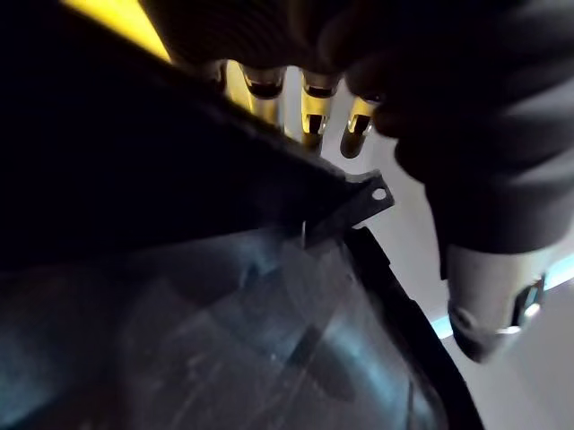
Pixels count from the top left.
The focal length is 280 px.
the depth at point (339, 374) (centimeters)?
9.0 centimeters
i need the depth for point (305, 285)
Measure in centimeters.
10.1 centimeters
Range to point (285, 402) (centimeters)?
6.9 centimeters
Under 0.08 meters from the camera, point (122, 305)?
yep
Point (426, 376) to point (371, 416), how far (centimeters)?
8.0 centimeters
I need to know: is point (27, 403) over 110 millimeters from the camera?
nope
